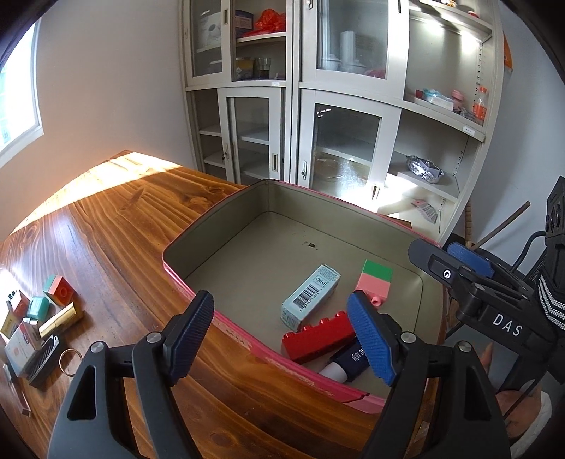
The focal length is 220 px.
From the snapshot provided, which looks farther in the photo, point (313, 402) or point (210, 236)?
point (210, 236)

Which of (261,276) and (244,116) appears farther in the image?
(244,116)

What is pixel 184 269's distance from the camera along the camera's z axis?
0.710 ft

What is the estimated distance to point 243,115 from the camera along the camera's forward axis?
3.516 ft

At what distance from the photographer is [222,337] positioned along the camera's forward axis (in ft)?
0.596

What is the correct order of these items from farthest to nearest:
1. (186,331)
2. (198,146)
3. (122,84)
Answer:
1. (198,146)
2. (122,84)
3. (186,331)

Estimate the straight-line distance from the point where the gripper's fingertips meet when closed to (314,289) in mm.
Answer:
71

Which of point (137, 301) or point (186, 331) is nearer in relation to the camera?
point (186, 331)

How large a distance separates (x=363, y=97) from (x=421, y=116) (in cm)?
42.2

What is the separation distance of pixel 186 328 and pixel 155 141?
4.808 feet

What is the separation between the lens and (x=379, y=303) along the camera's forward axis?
180 millimetres

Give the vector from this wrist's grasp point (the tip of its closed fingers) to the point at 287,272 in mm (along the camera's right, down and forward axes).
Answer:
(10, 6, 108)

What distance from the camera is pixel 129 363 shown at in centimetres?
5.7

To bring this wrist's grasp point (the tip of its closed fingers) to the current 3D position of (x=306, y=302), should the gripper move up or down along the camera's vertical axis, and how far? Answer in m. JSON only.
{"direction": "down", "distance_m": 0.023}

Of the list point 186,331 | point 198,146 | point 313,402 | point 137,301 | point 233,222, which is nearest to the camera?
point 186,331

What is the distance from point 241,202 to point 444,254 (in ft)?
0.739

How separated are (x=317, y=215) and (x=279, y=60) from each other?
1121 millimetres

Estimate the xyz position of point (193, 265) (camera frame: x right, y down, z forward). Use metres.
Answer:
(-0.095, 0.032, 0.227)

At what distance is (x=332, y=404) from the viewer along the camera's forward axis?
13.6 cm

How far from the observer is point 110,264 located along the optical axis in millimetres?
236

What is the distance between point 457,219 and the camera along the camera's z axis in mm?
688

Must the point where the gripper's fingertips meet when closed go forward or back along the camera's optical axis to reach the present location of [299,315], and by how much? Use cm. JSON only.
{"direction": "forward", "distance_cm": 4.2}

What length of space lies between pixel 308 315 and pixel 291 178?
1009 millimetres

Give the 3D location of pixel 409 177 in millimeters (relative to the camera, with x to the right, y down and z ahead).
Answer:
(558, -252, 790)

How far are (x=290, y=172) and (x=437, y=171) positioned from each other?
732mm

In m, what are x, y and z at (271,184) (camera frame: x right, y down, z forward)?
(-0.010, -0.068, 0.283)

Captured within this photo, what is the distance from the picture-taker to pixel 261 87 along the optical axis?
0.869 metres
